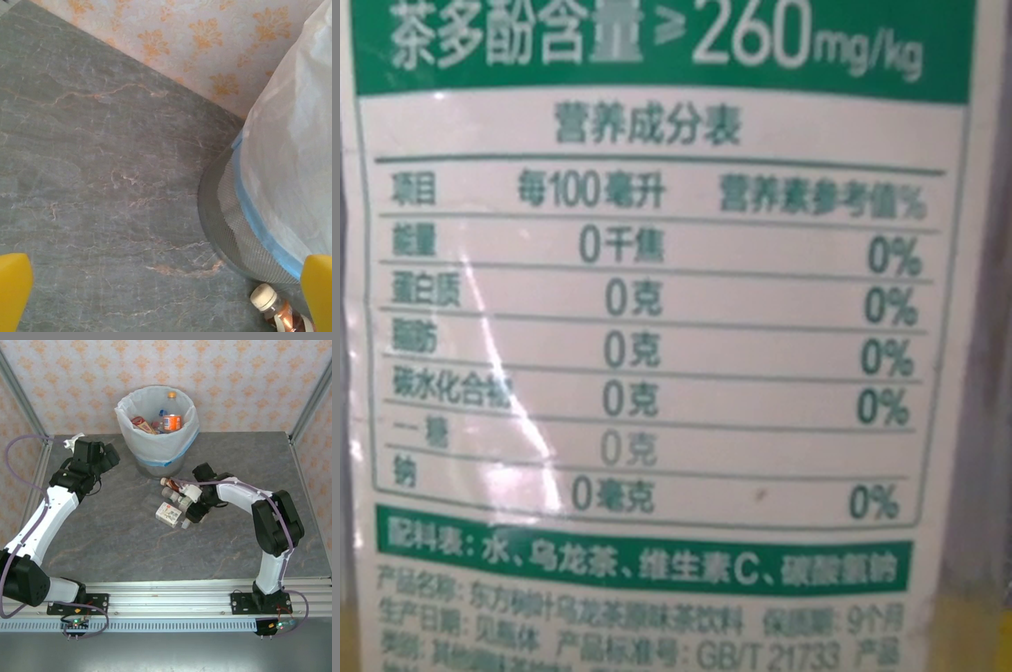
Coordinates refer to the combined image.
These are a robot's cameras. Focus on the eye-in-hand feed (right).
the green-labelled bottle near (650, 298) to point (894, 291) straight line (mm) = 19
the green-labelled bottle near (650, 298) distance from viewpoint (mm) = 52
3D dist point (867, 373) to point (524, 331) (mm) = 27
